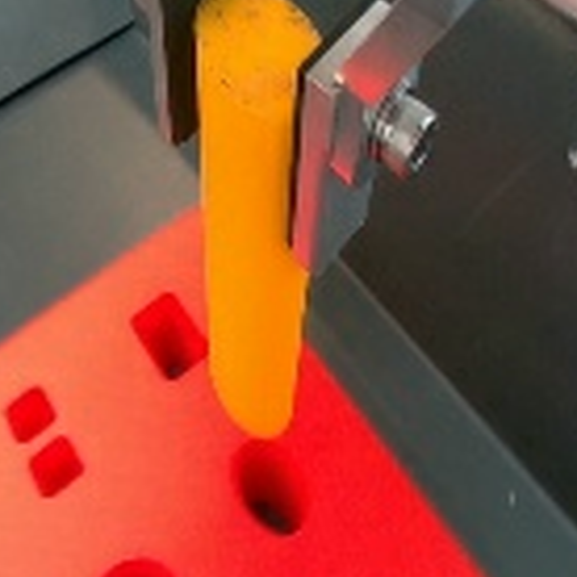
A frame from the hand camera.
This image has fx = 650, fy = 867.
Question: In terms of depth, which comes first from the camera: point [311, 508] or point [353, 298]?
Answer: Point [311, 508].

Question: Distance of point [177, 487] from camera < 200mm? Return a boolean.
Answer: False

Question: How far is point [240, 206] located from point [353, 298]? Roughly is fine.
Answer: About 246mm.

